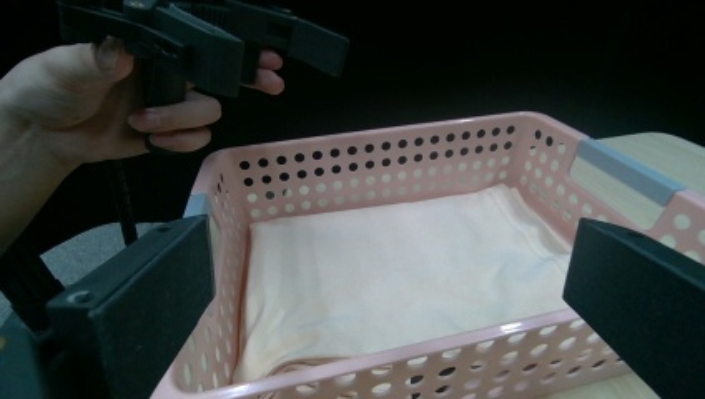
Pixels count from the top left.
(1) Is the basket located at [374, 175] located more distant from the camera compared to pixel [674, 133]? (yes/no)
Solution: No.
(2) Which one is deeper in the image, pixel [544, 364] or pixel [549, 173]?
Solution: It would be pixel [549, 173].
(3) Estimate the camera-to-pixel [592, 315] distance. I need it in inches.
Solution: Estimated at 3.1 inches.
